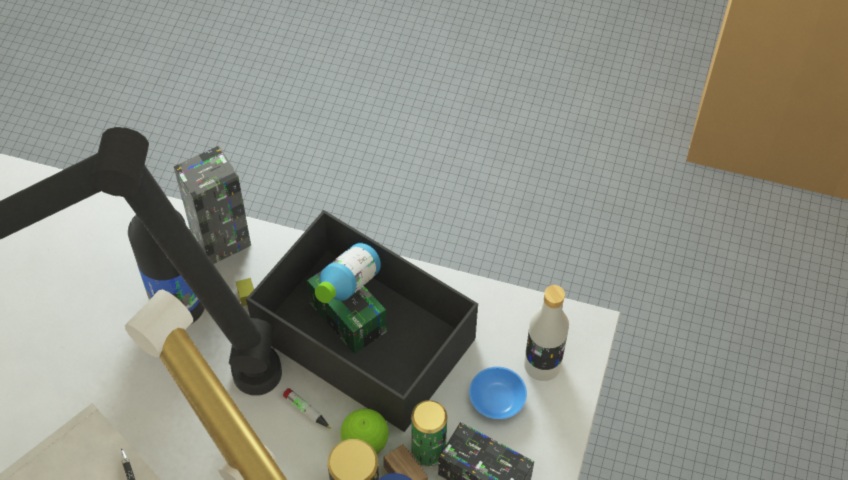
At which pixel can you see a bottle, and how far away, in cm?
[547, 336], 214.6 cm

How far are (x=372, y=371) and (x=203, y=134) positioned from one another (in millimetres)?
1316

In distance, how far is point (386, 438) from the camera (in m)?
2.171

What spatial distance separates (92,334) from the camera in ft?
7.574

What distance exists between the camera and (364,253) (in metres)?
2.234

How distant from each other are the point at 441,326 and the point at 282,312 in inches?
10.28

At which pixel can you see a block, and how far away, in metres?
[244,289], 2.320 metres

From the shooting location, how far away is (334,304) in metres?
2.250

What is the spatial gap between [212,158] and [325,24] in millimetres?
1431

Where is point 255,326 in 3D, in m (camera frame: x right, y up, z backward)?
(-0.255, -0.131, -2.151)

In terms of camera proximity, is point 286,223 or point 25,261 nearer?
point 25,261

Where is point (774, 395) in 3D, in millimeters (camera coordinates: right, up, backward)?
(756, -335, -3070)

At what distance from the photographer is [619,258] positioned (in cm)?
324.7

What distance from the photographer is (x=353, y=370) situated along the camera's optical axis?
2.156 meters

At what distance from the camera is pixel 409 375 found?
7.448 feet

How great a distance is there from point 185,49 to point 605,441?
143.8cm

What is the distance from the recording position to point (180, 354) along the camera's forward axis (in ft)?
5.909

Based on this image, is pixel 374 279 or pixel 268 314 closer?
pixel 268 314

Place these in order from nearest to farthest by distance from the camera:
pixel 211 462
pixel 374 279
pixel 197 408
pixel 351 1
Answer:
pixel 197 408
pixel 211 462
pixel 374 279
pixel 351 1
